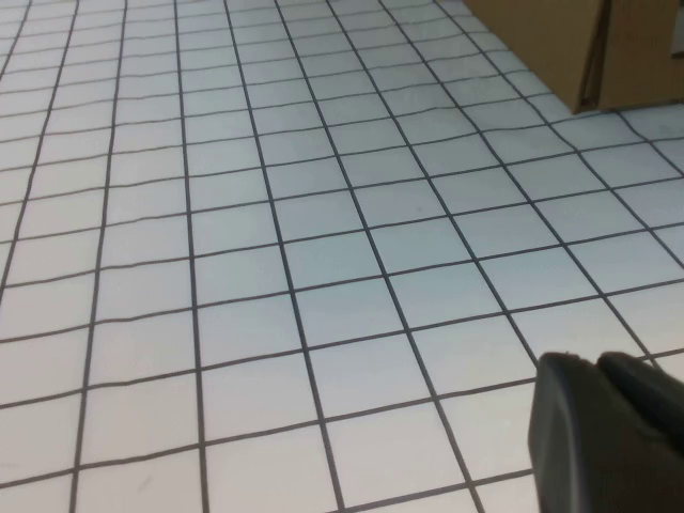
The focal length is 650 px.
Measured from the camera, the point at x=642, y=68 is 16.4 in away.
In this image, the depth of the point at x=494, y=65 is roughly 20.0 in.
The estimated depth of the point at x=490, y=313 from the camera is 12.1 in.
Weighing the point at x=232, y=84 against the point at x=229, y=419 for camera distance, the nearer is the point at x=229, y=419.
From the look of it, the point at x=100, y=39 is 22.9 in from the camera.
The point at x=546, y=175 has a depth from the camera of 15.4 in.
